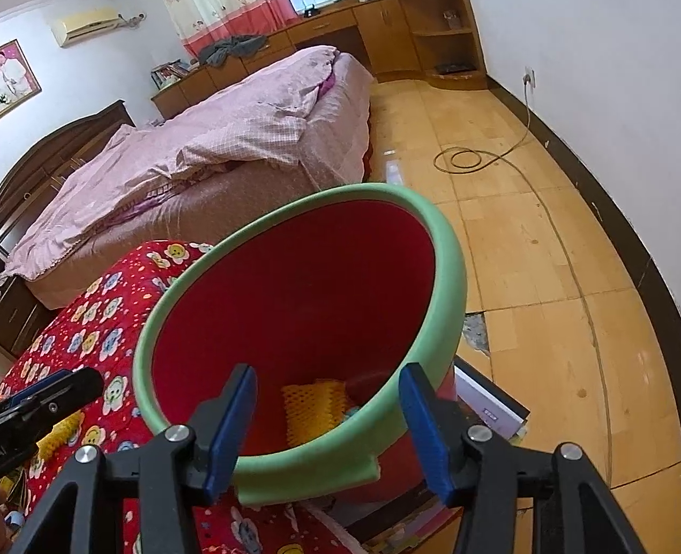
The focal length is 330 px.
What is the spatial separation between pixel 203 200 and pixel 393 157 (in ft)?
3.328

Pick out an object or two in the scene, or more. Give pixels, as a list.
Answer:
- cable (470, 157)
- yellow foam net (313, 407)

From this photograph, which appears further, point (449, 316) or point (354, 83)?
point (354, 83)

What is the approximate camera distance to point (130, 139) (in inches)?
83.02

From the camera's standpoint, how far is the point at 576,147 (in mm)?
912

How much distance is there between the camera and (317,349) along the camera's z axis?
0.379 m

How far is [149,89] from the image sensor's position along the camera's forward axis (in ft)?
9.140

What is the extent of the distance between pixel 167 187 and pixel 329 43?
2450 mm

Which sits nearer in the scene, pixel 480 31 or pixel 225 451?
pixel 225 451

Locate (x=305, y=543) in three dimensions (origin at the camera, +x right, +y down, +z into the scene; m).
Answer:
(-0.024, 0.196, 0.183)

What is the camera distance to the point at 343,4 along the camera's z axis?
231.2 centimetres

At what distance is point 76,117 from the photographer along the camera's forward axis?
1.922 m

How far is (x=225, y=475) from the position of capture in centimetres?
7.2

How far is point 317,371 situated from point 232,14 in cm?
358.8

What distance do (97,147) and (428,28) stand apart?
9.281ft

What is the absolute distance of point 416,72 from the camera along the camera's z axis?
2348mm

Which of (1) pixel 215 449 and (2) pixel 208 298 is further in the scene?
(2) pixel 208 298

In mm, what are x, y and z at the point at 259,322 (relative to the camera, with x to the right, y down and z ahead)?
(-84, 47, 335)
